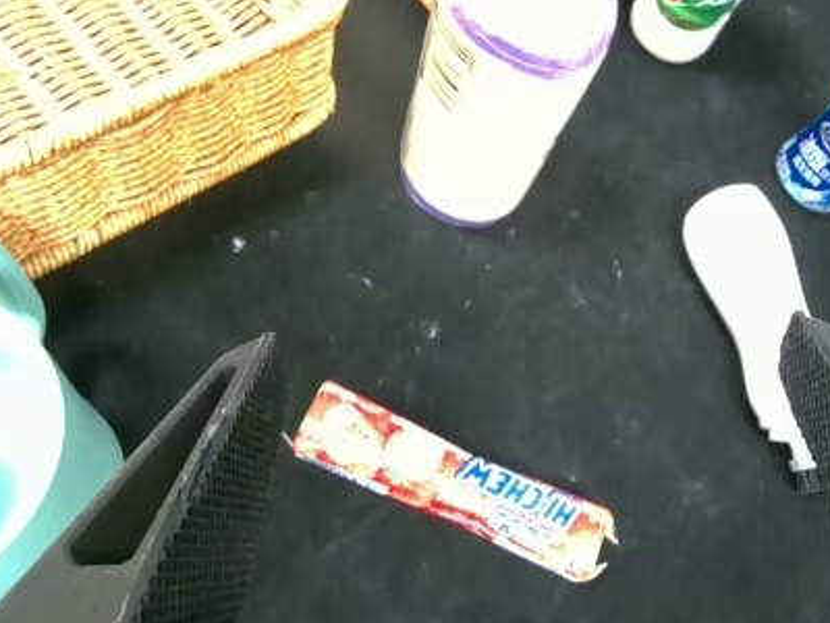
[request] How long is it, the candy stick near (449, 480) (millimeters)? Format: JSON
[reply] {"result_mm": 124}
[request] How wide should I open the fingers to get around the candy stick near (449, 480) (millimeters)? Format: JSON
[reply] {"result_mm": 27}
